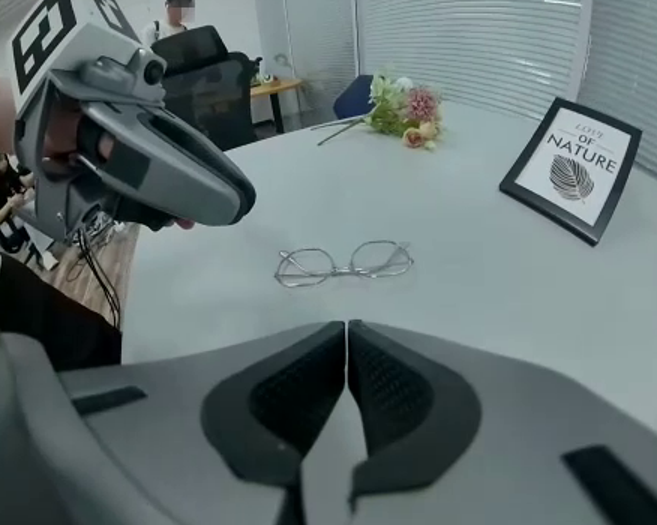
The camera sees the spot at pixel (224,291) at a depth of 0.228 meters.
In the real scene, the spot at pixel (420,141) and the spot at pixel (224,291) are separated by 0.410 meters, point to point.
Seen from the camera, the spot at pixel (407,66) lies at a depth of 0.742 meters.
